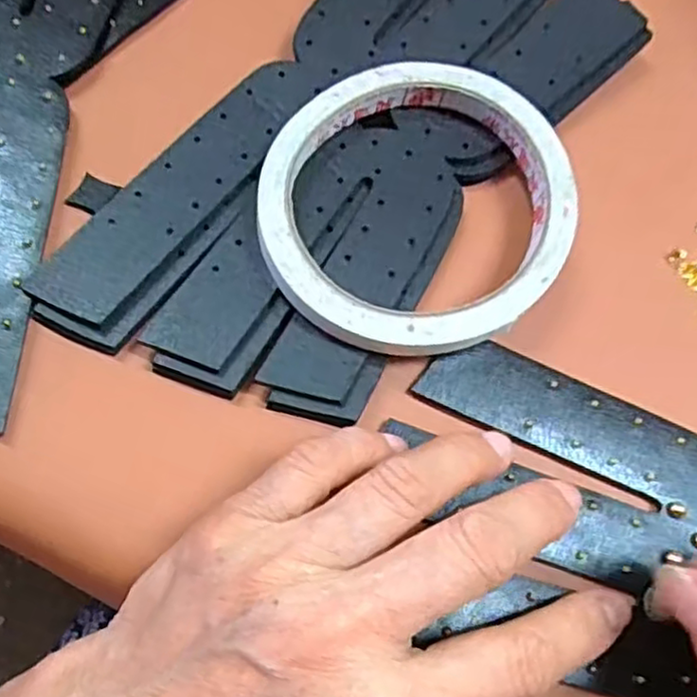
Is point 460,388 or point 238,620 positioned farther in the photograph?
point 460,388

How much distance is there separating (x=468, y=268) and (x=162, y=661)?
0.493 feet

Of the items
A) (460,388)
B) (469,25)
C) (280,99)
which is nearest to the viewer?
(460,388)

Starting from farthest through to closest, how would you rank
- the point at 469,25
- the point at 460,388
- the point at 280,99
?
the point at 469,25 → the point at 280,99 → the point at 460,388

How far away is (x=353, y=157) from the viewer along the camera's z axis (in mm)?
240

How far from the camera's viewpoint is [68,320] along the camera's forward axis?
202 millimetres

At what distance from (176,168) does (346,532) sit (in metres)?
0.129

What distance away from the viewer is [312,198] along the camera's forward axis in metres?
0.230

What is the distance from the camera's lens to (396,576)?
0.157 m

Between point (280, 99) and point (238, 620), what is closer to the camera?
point (238, 620)

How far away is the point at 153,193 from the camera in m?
0.220

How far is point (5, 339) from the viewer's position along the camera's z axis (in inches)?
7.82

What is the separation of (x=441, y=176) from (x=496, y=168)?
1.9 centimetres

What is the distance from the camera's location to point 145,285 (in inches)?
8.29

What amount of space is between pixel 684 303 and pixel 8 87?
8.89 inches

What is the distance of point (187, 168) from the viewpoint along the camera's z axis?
226 millimetres

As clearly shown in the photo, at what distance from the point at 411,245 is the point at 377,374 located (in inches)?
1.70

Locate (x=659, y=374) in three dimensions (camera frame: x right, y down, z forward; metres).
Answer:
(0.091, 0.010, 0.233)

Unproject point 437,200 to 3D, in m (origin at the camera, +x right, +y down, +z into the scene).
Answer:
(0.025, -0.044, 0.237)

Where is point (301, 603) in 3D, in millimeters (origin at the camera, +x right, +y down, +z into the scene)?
(-11, 57, 149)

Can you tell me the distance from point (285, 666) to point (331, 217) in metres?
0.138

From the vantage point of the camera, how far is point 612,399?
22.4cm

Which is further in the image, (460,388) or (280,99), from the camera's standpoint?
(280,99)
